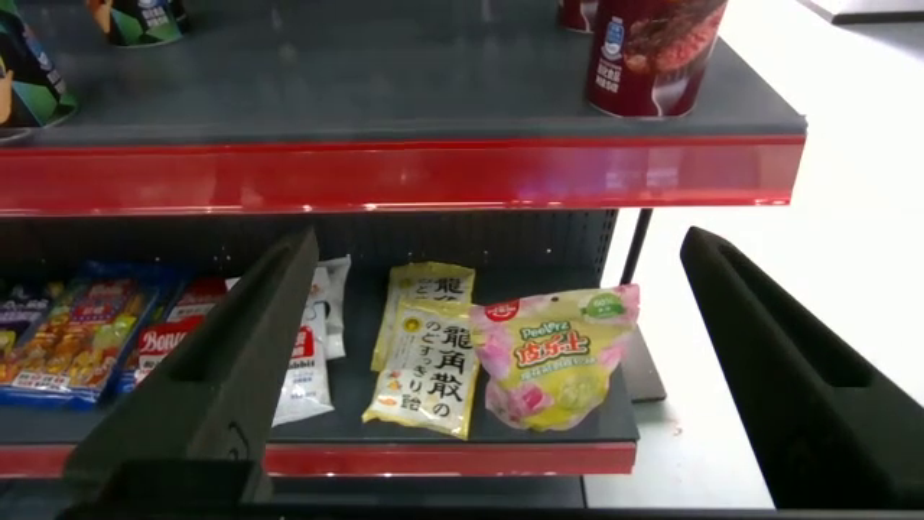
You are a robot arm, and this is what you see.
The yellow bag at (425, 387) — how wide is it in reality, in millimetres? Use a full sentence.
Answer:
The real width of the yellow bag at (425, 387) is roughly 118 millimetres.
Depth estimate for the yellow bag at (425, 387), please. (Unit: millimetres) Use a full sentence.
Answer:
From the lens, the yellow bag at (425, 387) is about 610 millimetres away.
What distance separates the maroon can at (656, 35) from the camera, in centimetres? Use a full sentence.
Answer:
The maroon can at (656, 35) has a depth from the camera of 24.2 centimetres.
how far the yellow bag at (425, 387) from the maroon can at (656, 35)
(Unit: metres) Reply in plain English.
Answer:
Straight-line distance, the yellow bag at (425, 387) to the maroon can at (656, 35): 0.482 metres.
